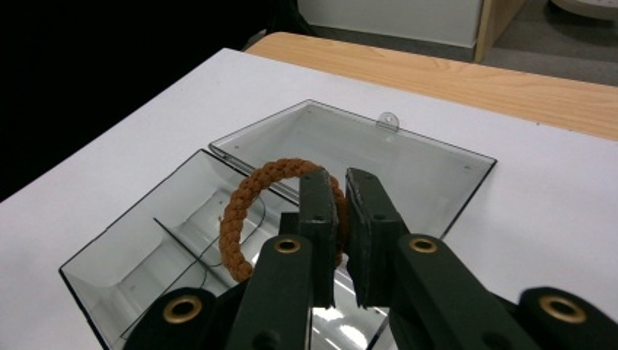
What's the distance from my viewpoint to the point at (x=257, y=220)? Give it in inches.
around 9.4 inches

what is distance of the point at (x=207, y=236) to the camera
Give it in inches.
around 9.6 inches

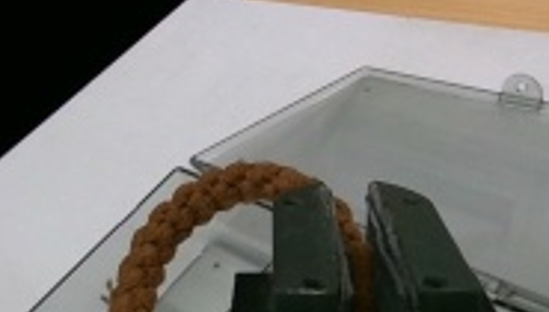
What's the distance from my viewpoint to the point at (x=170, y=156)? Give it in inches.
around 14.5 inches

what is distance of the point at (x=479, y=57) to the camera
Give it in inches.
around 13.0 inches

